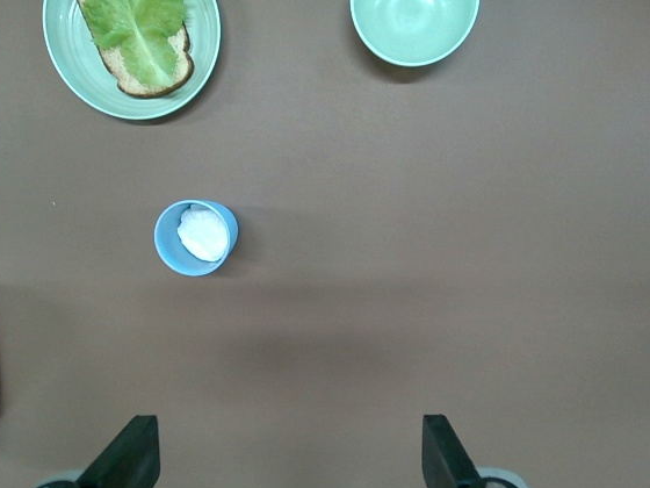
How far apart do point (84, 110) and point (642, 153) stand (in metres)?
0.682

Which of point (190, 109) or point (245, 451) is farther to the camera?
point (245, 451)

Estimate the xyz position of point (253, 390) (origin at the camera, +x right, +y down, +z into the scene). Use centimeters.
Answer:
(-9.6, 19.7, 59.6)

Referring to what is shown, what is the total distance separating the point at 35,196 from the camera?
1.822 feet

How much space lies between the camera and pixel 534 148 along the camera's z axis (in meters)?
0.551

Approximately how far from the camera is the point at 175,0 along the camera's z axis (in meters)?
0.502

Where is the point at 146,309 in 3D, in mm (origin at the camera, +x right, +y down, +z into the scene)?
(-231, 85, 578)

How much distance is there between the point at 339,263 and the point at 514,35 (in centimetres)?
34.0

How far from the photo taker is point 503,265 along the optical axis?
1.879ft

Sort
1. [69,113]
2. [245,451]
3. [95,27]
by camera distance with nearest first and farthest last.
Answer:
[95,27] → [69,113] → [245,451]

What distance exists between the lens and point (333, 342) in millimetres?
586

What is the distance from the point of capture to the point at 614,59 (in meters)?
0.537

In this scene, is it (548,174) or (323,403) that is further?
(323,403)

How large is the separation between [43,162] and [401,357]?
0.514 meters

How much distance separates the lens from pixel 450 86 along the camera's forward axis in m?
0.540

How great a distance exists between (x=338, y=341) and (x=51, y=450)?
42.8 cm

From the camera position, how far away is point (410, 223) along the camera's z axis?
564mm

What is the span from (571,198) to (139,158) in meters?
0.536

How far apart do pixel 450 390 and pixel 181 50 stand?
1.772ft

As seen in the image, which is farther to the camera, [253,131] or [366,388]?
[366,388]

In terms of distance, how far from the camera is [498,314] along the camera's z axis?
0.582 meters

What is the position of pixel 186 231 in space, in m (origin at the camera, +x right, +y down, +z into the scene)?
(-0.168, -0.015, 0.544)

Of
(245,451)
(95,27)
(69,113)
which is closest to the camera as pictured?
(95,27)
